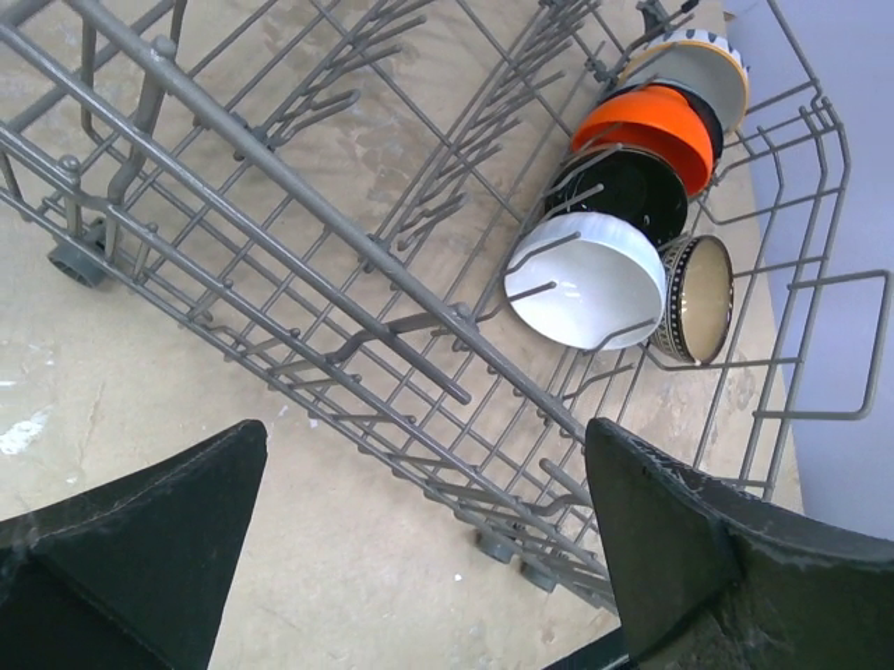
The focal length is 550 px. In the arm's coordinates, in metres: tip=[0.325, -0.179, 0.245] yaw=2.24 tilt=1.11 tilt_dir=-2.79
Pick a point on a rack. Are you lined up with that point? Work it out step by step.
Rack: at (408, 355)
Where the gripper would land if it went straight down: (242, 437)
Error right in the image ≈ 0.010 m
Error up in the image ≈ 0.025 m
Image right, in the arm's axes = (cos(yaw), sin(yaw)) = (cos(2.24), sin(2.24)) = (-0.620, 0.784)
Image up, in the arm's axes = (-sin(yaw), cos(yaw)) = (-0.784, -0.620)
Move = error right * image right + error up * image up = 0.010 * (-0.620, 0.784) + 0.025 * (-0.784, -0.620) = (-0.026, -0.008) m
Target = tip + move = (0.325, -0.179) + (-0.026, -0.008) = (0.299, -0.187) m
Distance to move = sqrt((-0.026)^2 + (-0.008)^2) = 0.027 m
Lined up (within 0.02 m)? 0.027 >= 0.02, so no
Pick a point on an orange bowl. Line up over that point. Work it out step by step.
Orange bowl: at (653, 117)
Where the gripper would land if it went straight down: (242, 437)
Error right in the image ≈ 0.250 m
Error up in the image ≈ 0.236 m
Image right, in the arm's axes = (cos(yaw), sin(yaw)) = (cos(2.24), sin(2.24)) = (-0.620, 0.784)
Image up, in the arm's axes = (-sin(yaw), cos(yaw)) = (-0.784, -0.620)
Move = error right * image right + error up * image up = 0.250 * (-0.620, 0.784) + 0.236 * (-0.784, -0.620) = (-0.340, 0.050) m
Target = tip + move = (0.325, -0.179) + (-0.340, 0.050) = (-0.015, -0.129) m
Distance to move = sqrt((-0.340)^2 + 0.050^2) = 0.344 m
Lined up before the move (within 0.02 m)? 0.344 >= 0.02, so no
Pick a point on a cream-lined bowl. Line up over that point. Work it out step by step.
Cream-lined bowl: at (693, 328)
Where the gripper would land if it went straight down: (242, 437)
Error right in the image ≈ 0.333 m
Error up in the image ≈ 0.089 m
Image right, in the arm's axes = (cos(yaw), sin(yaw)) = (cos(2.24), sin(2.24)) = (-0.620, 0.784)
Image up, in the arm's axes = (-sin(yaw), cos(yaw)) = (-0.784, -0.620)
Move = error right * image right + error up * image up = 0.333 * (-0.620, 0.784) + 0.089 * (-0.784, -0.620) = (-0.276, 0.206) m
Target = tip + move = (0.325, -0.179) + (-0.276, 0.206) = (0.049, 0.027) m
Distance to move = sqrt((-0.276)^2 + 0.206^2) = 0.344 m
Lined up before the move (within 0.02 m)? 0.344 >= 0.02, so no
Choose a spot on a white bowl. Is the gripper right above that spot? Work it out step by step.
White bowl: at (606, 272)
Where the gripper would land if it went straight down: (242, 437)
Error right in the image ≈ 0.223 m
Error up in the image ≈ 0.118 m
Image right, in the arm's axes = (cos(yaw), sin(yaw)) = (cos(2.24), sin(2.24)) = (-0.620, 0.784)
Image up, in the arm's axes = (-sin(yaw), cos(yaw)) = (-0.784, -0.620)
Move = error right * image right + error up * image up = 0.223 * (-0.620, 0.784) + 0.118 * (-0.784, -0.620) = (-0.231, 0.102) m
Target = tip + move = (0.325, -0.179) + (-0.231, 0.102) = (0.094, -0.077) m
Distance to move = sqrt((-0.231)^2 + 0.102^2) = 0.253 m
Lined up (within 0.02 m)? 0.253 >= 0.02, so no
